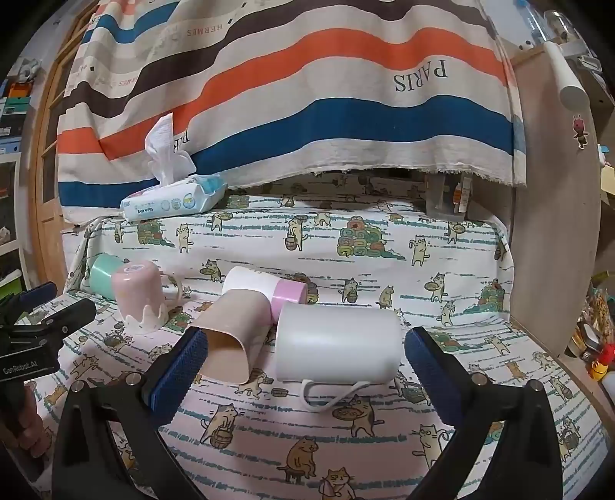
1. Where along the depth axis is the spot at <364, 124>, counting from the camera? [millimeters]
Around 301 millimeters
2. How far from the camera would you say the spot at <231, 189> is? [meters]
Around 0.467 meters
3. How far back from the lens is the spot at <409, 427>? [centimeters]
Around 15.5 centimeters
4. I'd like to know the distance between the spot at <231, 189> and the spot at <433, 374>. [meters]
Around 0.485 meters
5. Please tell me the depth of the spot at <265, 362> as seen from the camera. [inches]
Around 10.0 inches
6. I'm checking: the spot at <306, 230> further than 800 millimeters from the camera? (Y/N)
N
